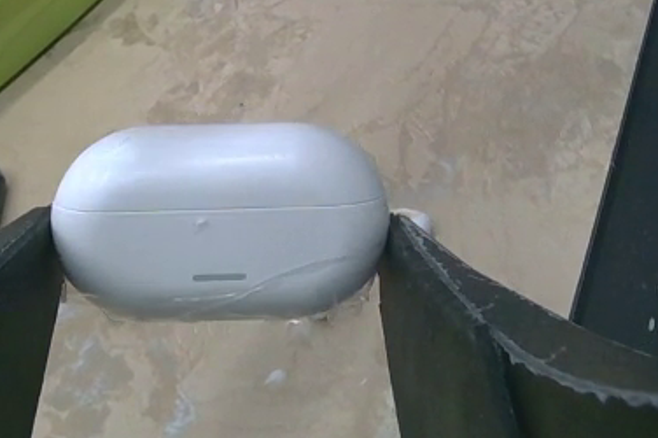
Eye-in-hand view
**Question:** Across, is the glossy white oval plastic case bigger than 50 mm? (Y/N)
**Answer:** N

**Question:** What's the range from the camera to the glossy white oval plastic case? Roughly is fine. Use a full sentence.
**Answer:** Along the camera's viewing axis, the glossy white oval plastic case is 127 mm out.

